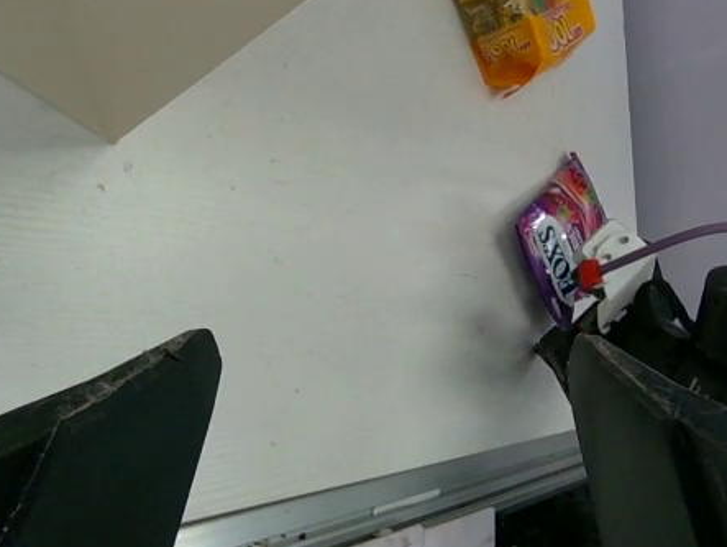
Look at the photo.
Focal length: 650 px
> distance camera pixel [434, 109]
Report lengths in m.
Its depth is about 0.55 m.
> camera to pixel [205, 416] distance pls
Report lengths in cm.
The depth is 15 cm.
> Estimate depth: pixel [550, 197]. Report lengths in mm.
Around 627 mm.
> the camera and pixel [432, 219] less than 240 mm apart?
No.
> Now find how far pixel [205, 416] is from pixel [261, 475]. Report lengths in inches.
I'd say 11 in.
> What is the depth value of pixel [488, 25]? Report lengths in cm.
Roughly 57 cm.
